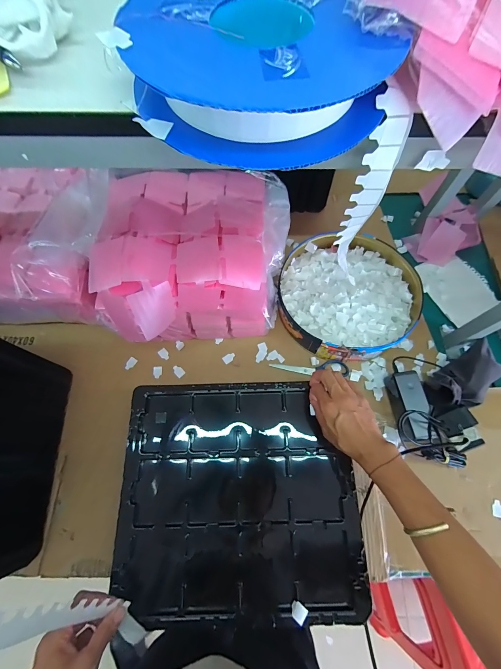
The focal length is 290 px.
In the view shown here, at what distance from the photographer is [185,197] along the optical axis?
585mm

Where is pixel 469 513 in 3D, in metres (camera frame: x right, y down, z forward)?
(0.399, 0.326, 0.520)

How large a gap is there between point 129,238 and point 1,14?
26.4 cm

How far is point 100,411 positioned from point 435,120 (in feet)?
2.237

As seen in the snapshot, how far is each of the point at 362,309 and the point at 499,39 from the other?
0.452 meters

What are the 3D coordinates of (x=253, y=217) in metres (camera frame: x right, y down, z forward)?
(0.005, -0.210, 0.513)

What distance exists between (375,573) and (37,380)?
680mm

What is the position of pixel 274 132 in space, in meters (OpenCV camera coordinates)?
(0.017, -0.142, 0.202)

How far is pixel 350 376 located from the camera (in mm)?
608

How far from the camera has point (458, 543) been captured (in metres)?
0.304

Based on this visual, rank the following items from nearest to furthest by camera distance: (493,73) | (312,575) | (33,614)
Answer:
(493,73)
(33,614)
(312,575)

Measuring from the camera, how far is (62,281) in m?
0.514

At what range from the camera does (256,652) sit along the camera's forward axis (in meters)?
0.463

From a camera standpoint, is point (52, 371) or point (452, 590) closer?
point (452, 590)

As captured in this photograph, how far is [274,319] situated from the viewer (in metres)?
0.651

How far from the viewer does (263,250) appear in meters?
0.521

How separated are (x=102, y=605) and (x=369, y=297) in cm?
67.5

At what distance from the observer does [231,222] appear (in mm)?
504

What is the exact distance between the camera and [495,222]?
775mm

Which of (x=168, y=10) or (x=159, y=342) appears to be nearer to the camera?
(x=168, y=10)

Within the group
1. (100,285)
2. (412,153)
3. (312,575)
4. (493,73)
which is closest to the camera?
(493,73)

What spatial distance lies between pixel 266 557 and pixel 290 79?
78.1 cm

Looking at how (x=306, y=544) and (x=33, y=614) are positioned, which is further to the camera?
(x=306, y=544)
